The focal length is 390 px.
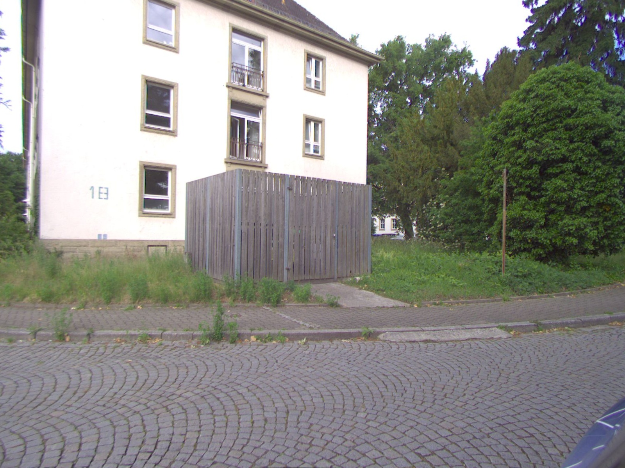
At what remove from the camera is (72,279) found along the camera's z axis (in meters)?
7.77

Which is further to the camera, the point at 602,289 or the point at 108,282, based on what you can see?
the point at 602,289

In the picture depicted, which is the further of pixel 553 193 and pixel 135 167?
pixel 135 167

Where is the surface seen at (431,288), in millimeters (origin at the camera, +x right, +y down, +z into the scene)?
(2594, 1143, 8590)

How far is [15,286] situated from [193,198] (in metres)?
4.35

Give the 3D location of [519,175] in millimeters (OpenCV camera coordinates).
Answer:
(6821, -1862, 13065)

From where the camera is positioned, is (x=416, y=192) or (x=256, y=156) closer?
(x=256, y=156)

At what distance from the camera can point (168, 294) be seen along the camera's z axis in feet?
24.3

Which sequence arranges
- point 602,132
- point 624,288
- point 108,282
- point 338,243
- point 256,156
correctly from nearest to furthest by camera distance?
point 108,282 → point 338,243 → point 624,288 → point 602,132 → point 256,156

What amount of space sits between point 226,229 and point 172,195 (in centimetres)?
914

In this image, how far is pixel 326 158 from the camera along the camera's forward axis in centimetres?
2199

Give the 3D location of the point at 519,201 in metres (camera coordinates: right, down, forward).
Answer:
(6.84, -1.06, 13.15)

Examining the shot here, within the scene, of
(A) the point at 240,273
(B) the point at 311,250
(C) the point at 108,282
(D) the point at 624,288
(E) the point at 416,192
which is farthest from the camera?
(E) the point at 416,192

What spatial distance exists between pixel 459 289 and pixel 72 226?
13688 mm

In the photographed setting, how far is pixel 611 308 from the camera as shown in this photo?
8.06 metres

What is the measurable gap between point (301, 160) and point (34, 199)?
40.2ft

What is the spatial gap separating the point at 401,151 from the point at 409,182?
2201mm

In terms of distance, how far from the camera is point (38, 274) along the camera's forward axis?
864 cm

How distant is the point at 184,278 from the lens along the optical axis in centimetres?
899

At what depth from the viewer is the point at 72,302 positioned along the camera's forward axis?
286 inches

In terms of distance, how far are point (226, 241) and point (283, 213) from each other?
1420mm

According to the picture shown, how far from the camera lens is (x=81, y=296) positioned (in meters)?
7.35

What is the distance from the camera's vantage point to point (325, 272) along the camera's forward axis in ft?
31.9
